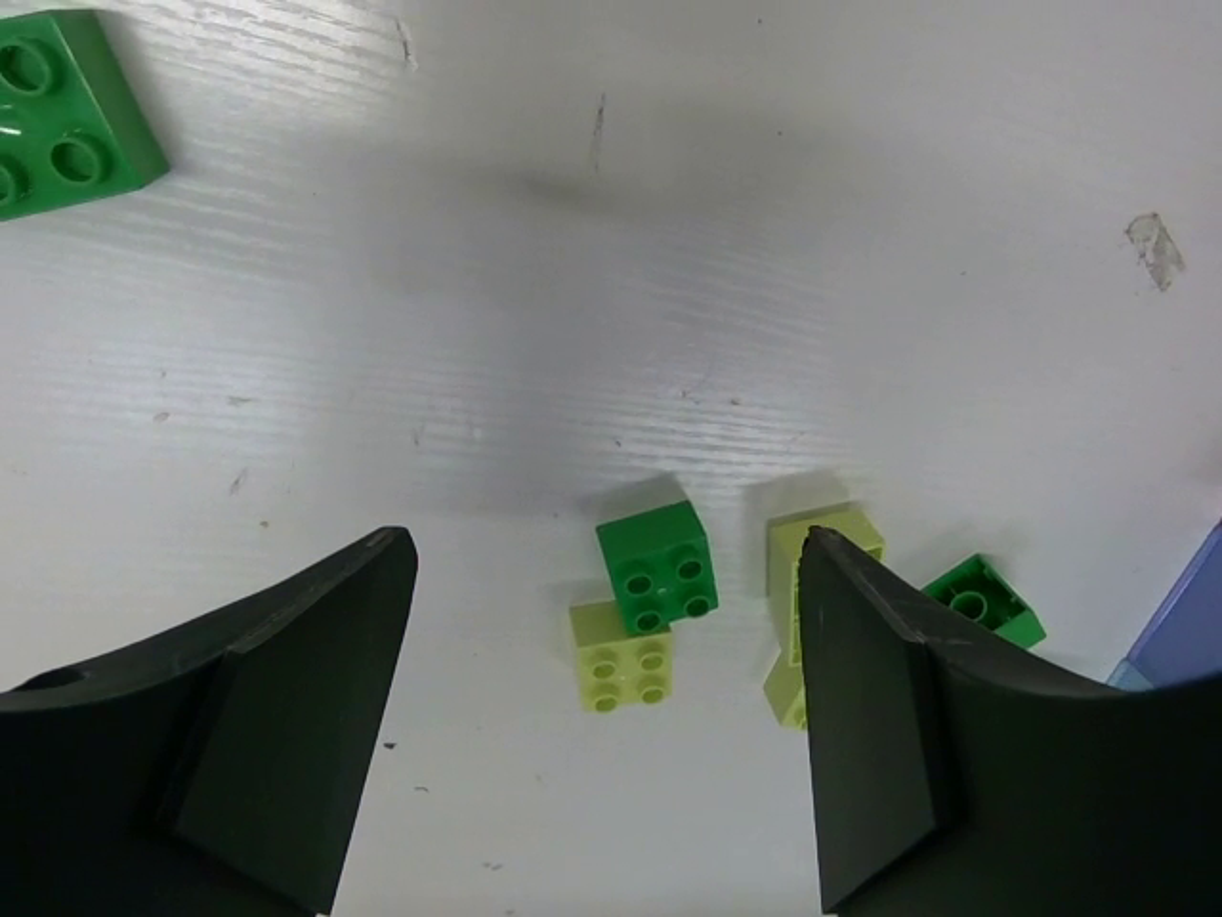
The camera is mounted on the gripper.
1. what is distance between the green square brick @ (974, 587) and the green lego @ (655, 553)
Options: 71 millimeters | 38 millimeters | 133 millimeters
133 millimeters
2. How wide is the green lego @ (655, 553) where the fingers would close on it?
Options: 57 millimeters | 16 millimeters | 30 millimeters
30 millimeters
